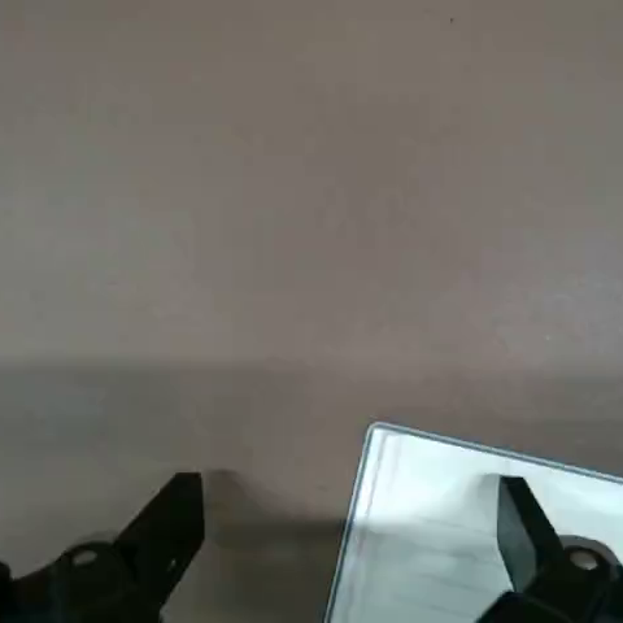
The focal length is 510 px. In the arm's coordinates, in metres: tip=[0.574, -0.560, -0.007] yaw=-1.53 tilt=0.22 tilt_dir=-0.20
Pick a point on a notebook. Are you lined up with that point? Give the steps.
Notebook: at (419, 561)
Where the gripper would land: (353, 481)
Offset right in the image ~ 0.019 m
Offset up in the image ~ -0.021 m
Image right, in the arm's axes = (cos(yaw), sin(yaw)) = (cos(-1.53), sin(-1.53)) = (0.041, -0.999)
Image up, in the arm's axes = (-sin(yaw), cos(yaw)) = (0.999, 0.041)
Move = offset right * image right + offset up * image up = 0.019 * (0.041, -0.999) + (-0.021) * (0.999, 0.041) = (-0.020, -0.020) m
New position = tip + move = (0.574, -0.560) + (-0.020, -0.020) = (0.554, -0.580) m
Distance to move = sqrt((-0.020)**2 + (-0.020)**2) = 0.028 m
Lined up (within 0.02 m)? 0.028 >= 0.02, so no
